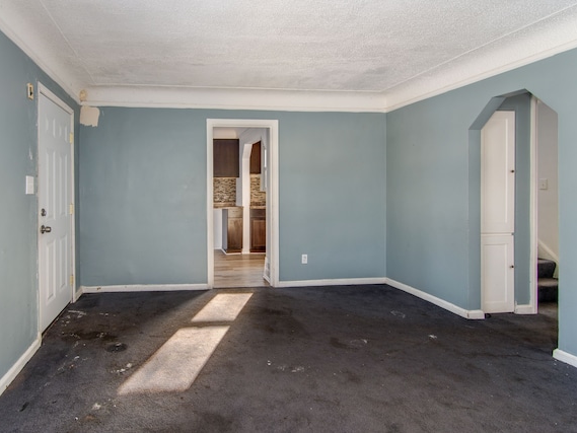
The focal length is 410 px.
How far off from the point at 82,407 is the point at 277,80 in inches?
131

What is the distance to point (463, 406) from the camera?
2.25 meters

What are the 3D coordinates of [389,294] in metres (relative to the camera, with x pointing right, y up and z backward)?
(1.13, -0.87, -4.63)

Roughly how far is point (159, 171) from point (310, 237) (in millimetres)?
1936

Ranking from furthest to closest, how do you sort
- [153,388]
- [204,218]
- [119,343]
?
[204,218]
[119,343]
[153,388]

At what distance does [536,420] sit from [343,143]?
3.53 metres

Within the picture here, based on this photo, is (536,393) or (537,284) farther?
(537,284)

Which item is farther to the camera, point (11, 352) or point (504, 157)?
point (504, 157)

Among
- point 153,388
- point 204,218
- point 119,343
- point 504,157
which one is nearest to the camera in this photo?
point 153,388

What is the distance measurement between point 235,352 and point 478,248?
2403mm

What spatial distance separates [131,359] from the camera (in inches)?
110

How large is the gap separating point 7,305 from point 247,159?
586 cm

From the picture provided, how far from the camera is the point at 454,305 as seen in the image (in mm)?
3977

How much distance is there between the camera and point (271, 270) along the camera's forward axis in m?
5.00

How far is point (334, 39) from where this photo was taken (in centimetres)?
307

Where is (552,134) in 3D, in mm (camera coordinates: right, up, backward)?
(2929, 914, -4691)

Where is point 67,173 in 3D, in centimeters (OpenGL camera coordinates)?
(-217, 42, -397)

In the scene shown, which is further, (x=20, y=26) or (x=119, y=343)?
(x=119, y=343)

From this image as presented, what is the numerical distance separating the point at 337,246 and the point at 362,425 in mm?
3095

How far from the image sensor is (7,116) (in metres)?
2.42

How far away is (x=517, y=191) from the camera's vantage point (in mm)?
3952

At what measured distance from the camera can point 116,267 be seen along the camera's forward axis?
462 centimetres

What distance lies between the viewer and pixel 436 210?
4.23 m
